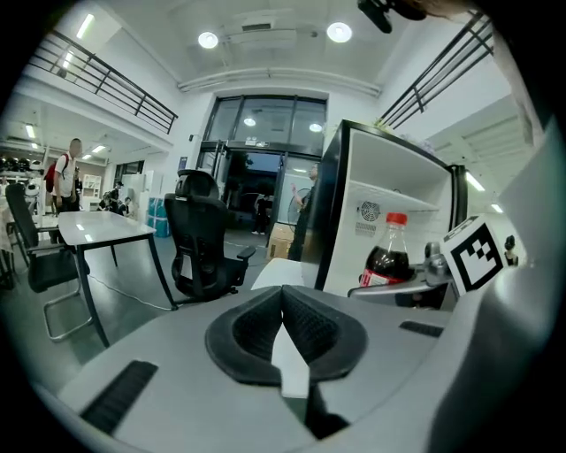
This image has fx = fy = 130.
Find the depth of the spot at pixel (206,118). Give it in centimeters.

Roughly 314.8 centimeters.

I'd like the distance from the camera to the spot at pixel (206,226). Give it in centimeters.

Looks like 71.4 centimeters.

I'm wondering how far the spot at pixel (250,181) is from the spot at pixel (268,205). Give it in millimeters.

Around 835 millimeters, point to point.

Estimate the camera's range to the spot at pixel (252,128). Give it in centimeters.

I'd say 331.3 centimeters.

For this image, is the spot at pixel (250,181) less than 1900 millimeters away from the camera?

No

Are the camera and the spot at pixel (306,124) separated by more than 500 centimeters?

No

